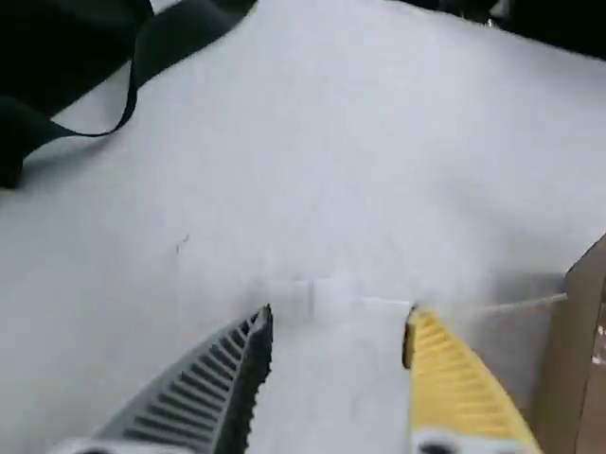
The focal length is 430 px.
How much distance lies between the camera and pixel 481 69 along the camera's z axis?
0.319 metres

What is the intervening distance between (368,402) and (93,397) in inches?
4.95

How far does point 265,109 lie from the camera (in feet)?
0.934

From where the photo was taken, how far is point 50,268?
223mm

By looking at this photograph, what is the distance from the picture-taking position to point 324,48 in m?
0.316

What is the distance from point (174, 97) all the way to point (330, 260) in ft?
0.495

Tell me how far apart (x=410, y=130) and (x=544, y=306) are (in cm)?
13.3

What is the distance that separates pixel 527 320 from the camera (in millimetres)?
226

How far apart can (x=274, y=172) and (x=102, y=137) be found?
10.7 cm

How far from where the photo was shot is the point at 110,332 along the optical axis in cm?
20.9

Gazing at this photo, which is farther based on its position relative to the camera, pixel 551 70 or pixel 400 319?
pixel 551 70

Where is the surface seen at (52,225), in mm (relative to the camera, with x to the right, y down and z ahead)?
(-133, 2, 234)

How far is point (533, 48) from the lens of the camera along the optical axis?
332 millimetres

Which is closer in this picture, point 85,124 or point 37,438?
point 37,438

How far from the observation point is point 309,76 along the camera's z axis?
0.991 ft

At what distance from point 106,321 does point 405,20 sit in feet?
0.993

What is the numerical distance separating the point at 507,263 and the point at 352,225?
8.9 centimetres

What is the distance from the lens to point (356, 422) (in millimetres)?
195

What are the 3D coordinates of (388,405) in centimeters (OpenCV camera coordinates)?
(4.3, 8.5, 19.9)

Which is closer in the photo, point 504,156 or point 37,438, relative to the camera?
point 37,438

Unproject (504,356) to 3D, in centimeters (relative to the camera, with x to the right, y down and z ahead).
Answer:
(10.4, 6.7, 21.6)
